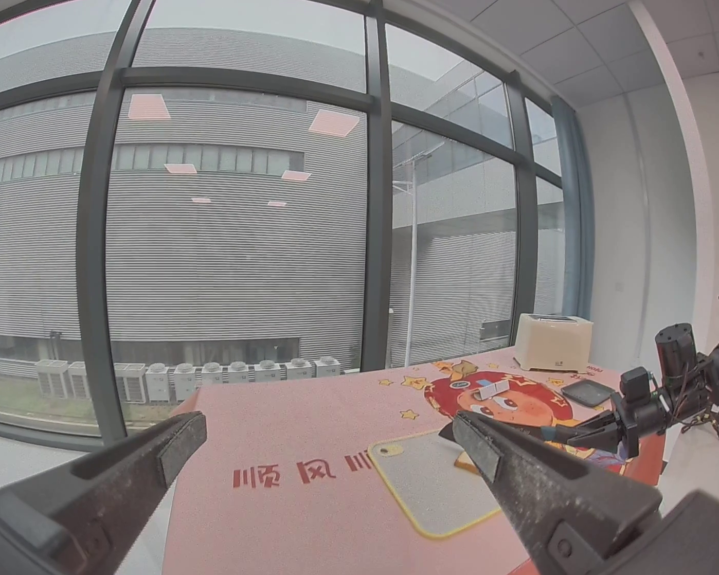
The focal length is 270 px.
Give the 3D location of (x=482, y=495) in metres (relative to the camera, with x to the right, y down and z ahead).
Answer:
(0.178, 0.281, 0.301)

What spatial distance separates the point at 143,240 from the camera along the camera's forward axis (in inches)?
41.17

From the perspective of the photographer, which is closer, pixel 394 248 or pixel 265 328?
pixel 265 328

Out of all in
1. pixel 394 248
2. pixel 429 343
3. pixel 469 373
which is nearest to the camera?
pixel 469 373

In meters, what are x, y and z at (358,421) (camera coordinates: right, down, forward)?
(0.003, 0.258, 0.489)

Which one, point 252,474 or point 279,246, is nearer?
point 252,474

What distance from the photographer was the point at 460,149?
1790 millimetres

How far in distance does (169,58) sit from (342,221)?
136.3 cm

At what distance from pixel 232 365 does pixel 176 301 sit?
44.9 cm

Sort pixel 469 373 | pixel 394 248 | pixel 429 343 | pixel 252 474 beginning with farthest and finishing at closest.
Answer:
pixel 429 343 > pixel 394 248 > pixel 469 373 > pixel 252 474

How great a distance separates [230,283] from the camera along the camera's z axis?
126.3 centimetres

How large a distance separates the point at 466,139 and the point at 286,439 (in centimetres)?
210.0

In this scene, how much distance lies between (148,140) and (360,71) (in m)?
1.30

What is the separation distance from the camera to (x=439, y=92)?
1.69 m

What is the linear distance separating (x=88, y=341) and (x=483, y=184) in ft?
8.68

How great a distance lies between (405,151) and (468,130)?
0.62 meters

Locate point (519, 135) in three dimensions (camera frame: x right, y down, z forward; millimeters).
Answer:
(1456, -1326, 2044)

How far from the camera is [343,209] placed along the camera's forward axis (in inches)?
58.24

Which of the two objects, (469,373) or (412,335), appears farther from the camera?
(412,335)

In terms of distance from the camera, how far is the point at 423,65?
161.2cm

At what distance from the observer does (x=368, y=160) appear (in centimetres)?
149.7

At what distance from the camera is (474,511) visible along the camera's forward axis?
0.27m

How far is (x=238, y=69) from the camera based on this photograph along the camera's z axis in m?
1.11
